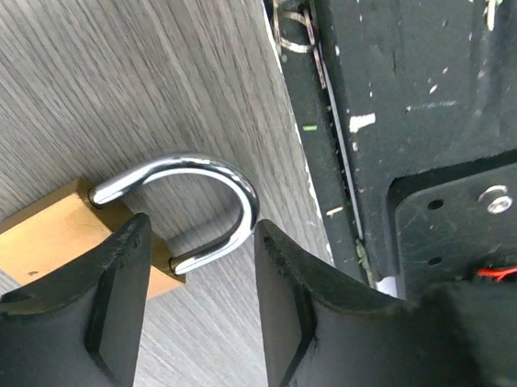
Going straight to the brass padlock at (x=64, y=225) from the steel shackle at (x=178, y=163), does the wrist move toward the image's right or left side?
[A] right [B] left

B

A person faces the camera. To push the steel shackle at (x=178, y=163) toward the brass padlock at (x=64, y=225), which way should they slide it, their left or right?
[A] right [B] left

A

